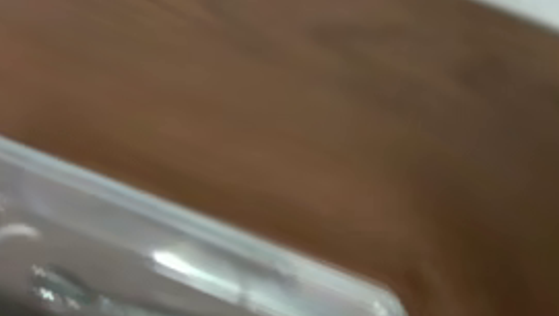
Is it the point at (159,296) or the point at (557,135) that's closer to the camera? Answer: the point at (159,296)
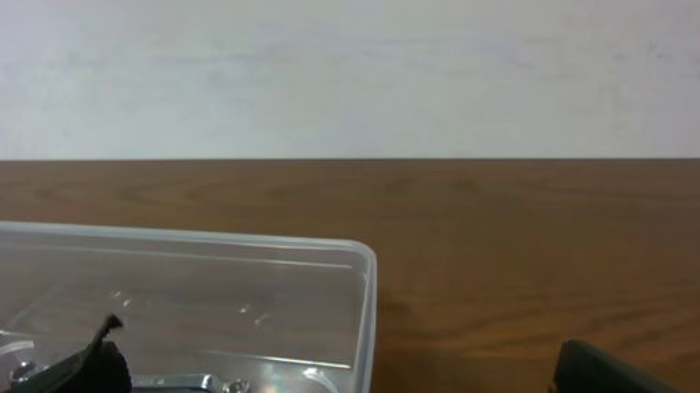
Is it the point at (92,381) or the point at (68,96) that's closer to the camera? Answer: the point at (92,381)
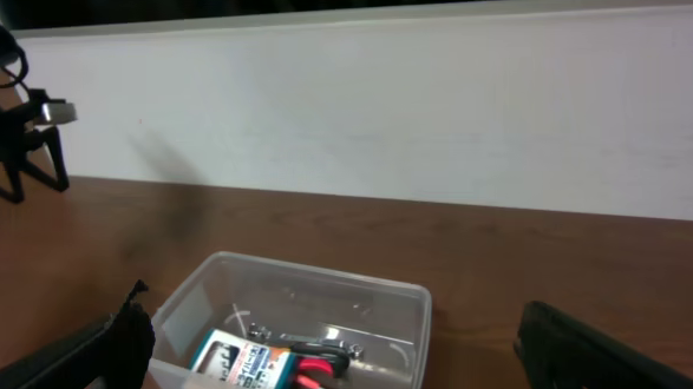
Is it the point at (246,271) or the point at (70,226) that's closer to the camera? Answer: the point at (246,271)
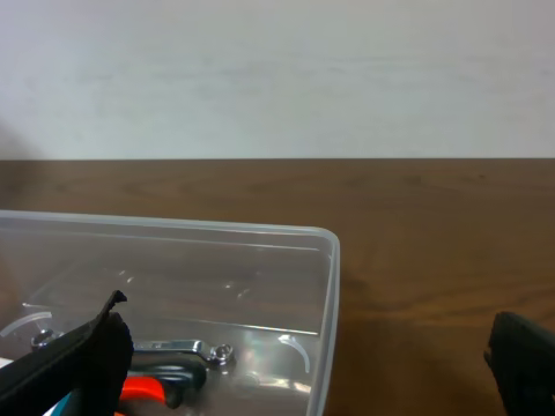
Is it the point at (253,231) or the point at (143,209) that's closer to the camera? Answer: the point at (253,231)
